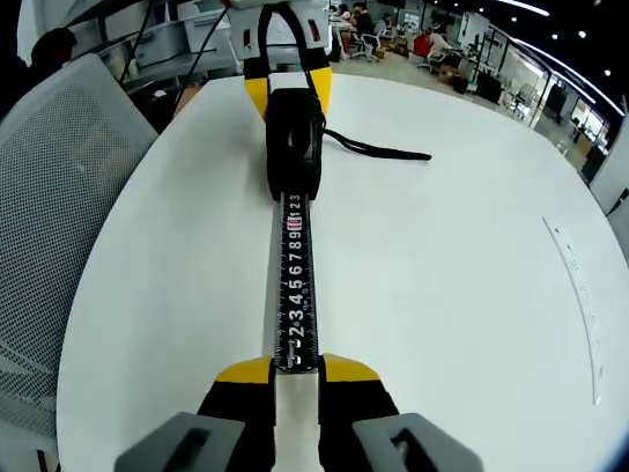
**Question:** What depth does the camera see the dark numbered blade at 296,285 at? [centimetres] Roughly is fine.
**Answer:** 15 cm

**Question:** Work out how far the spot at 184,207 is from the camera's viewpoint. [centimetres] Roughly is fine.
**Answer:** 21 cm

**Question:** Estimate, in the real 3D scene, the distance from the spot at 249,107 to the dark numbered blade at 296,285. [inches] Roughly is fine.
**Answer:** 13 in

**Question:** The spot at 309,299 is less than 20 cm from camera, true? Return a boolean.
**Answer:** True

